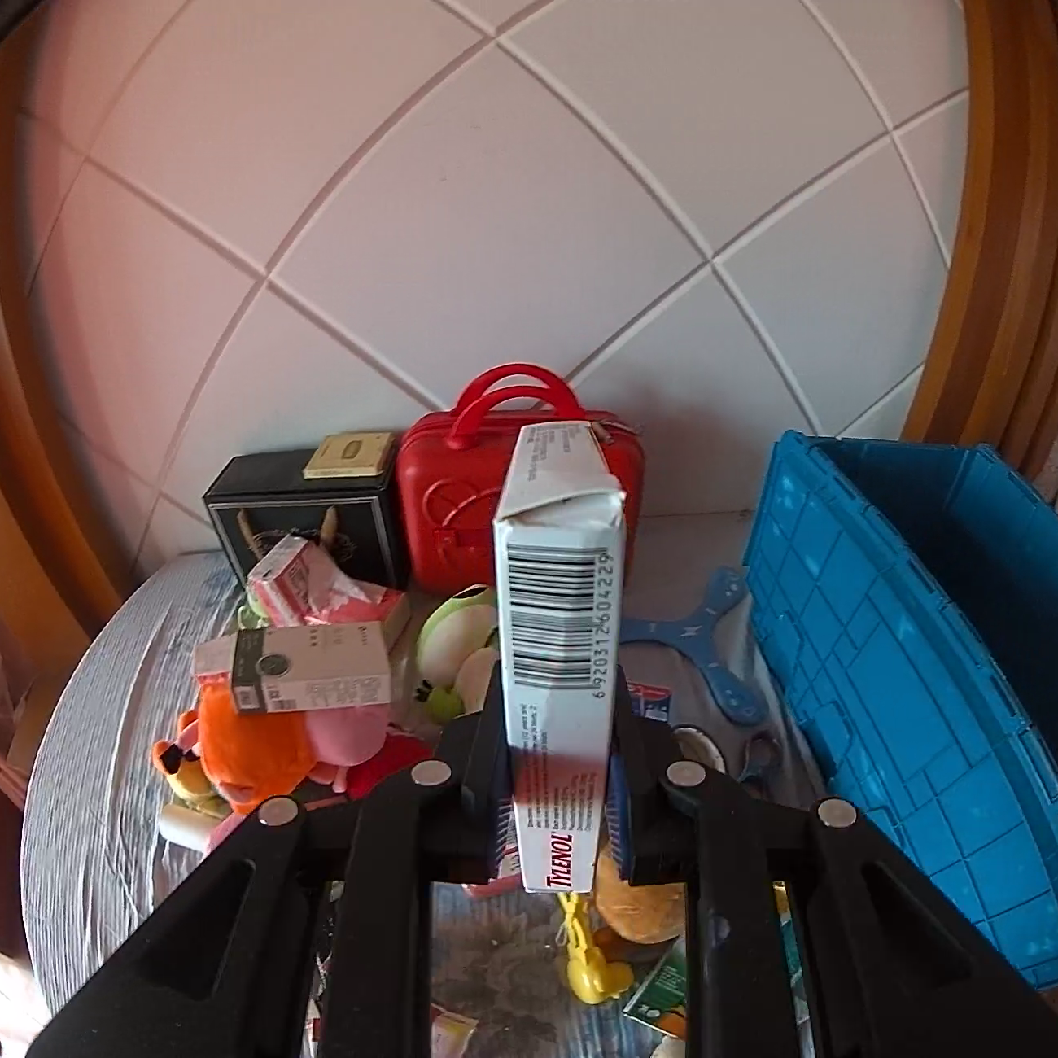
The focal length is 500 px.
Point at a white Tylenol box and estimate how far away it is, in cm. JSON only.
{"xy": [559, 636], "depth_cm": 7.5}
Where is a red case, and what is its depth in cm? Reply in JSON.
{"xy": [465, 505], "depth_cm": 57.1}
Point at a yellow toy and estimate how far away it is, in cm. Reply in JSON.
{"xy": [588, 953], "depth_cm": 32.1}
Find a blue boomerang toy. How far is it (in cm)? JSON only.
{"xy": [710, 652], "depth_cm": 62.8}
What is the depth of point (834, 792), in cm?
39.8
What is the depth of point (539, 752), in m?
0.09
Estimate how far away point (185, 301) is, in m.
0.49
